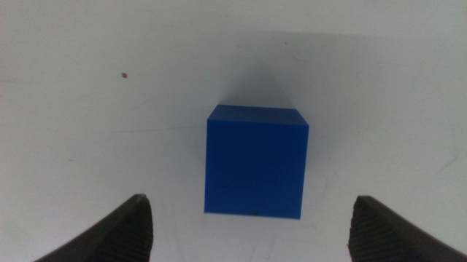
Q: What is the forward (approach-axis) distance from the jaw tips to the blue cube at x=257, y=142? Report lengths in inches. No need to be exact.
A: Approx. 2 inches.
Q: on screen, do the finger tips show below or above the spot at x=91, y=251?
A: Above.
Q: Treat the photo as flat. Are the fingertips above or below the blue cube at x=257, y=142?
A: Below.
